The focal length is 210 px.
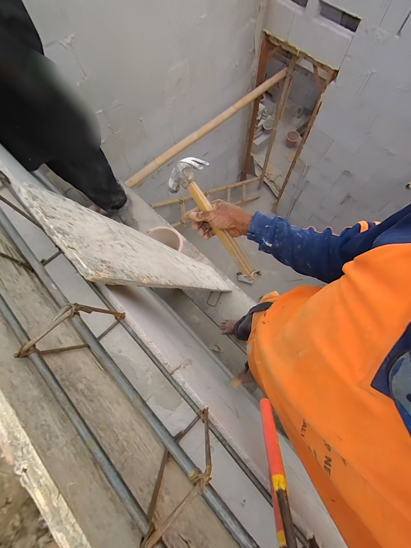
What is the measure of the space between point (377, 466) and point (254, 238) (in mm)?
387

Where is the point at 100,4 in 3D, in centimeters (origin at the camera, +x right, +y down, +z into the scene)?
(-68.3, -175.3, 146.1)

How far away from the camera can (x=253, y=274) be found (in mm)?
511

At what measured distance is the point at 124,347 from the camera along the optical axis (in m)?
0.324

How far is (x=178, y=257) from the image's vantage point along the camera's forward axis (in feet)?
2.909

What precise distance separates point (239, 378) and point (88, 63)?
248.6 centimetres

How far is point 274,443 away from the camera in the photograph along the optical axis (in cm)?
22.3

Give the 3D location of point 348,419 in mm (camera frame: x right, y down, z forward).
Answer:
(125, 128, 171)

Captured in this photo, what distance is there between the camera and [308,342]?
0.247 meters

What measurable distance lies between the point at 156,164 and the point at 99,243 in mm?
2046

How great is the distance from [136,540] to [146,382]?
0.167 m

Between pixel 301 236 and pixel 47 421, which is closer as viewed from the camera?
pixel 47 421

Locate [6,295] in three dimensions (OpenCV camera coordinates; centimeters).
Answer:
(-24.3, 2.7, 25.8)

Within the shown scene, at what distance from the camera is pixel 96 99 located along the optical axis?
6.149ft

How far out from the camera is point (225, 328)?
4.673 feet

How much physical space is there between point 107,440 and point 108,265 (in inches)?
9.64

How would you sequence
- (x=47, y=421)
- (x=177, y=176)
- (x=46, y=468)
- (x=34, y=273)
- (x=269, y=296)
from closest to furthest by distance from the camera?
(x=46, y=468), (x=47, y=421), (x=34, y=273), (x=177, y=176), (x=269, y=296)

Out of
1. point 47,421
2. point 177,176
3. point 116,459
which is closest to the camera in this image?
point 47,421

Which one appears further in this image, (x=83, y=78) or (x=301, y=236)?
(x=83, y=78)

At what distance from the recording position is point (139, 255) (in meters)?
0.511

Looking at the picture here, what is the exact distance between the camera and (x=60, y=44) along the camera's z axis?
144.1cm

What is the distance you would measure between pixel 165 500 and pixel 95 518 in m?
0.095

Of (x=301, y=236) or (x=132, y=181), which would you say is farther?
(x=132, y=181)
